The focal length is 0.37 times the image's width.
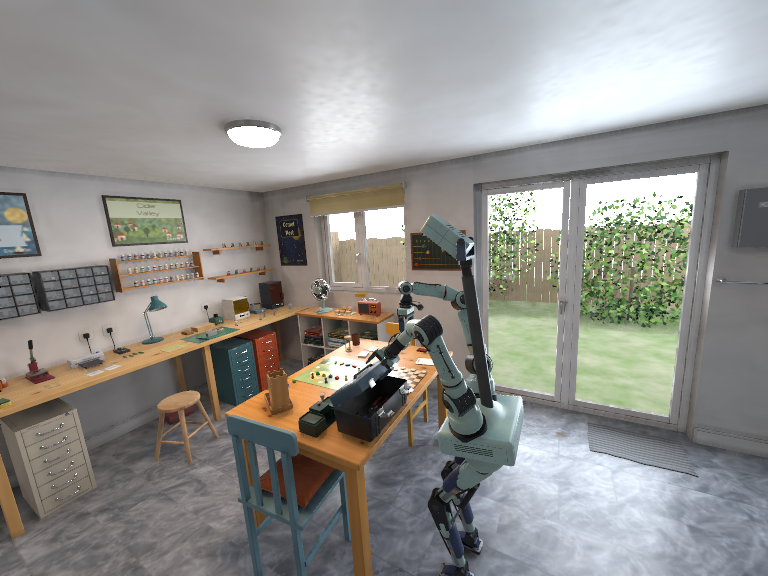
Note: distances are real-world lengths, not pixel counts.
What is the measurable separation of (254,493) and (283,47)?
6.228 feet

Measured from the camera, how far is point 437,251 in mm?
2983

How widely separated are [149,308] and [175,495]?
150.2cm

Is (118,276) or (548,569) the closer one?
(548,569)

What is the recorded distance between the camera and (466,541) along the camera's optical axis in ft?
5.291

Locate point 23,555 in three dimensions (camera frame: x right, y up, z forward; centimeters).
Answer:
(-204.7, -151.9, 173.4)

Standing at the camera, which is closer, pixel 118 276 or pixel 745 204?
pixel 745 204

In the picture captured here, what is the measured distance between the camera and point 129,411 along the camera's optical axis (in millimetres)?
2853

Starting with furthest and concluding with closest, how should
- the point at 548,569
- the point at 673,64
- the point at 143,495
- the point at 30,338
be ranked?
the point at 30,338
the point at 143,495
the point at 548,569
the point at 673,64

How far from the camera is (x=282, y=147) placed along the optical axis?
6.931 ft

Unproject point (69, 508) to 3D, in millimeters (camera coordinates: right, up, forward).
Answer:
(-2093, -1468, 2033)

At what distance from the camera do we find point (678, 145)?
6.704ft

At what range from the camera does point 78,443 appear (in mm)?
2106

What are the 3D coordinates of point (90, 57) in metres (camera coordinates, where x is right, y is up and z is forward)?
(-0.963, 0.756, 1.002)

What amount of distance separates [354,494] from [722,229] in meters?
2.775

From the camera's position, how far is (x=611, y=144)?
7.253 ft

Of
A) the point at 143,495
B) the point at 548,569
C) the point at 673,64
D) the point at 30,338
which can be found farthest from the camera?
the point at 30,338

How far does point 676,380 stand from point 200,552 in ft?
11.257

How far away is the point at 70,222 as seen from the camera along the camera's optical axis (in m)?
2.463

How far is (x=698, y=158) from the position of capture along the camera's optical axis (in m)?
2.079

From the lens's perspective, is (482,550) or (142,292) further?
(142,292)

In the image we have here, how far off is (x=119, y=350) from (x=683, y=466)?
172.64 inches

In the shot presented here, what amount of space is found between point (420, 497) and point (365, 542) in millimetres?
669
